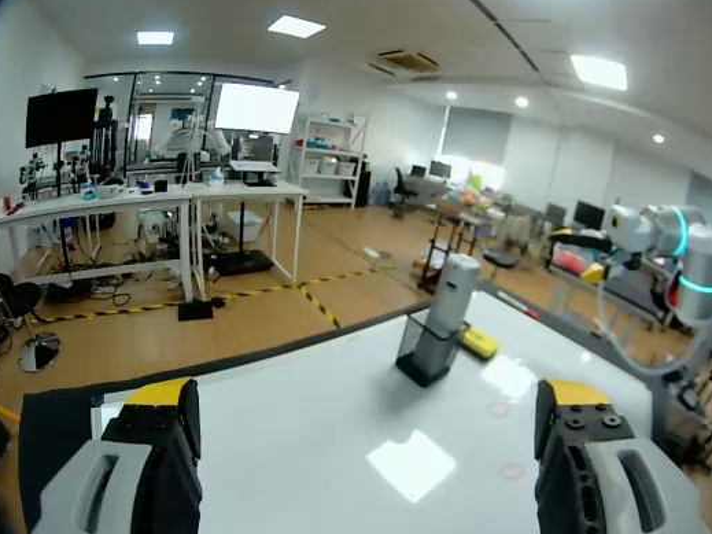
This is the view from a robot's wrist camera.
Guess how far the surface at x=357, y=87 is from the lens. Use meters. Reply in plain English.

About 4.57 m from the camera.

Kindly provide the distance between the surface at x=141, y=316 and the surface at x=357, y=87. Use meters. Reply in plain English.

Roughly 4.92 m.

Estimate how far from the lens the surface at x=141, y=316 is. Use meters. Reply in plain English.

Somewhere near 1.49 m.

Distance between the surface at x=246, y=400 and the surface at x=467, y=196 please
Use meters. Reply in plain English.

Roughly 2.24 m in a straight line.

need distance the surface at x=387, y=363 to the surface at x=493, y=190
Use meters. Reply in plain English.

My estimate is 5.29 m.

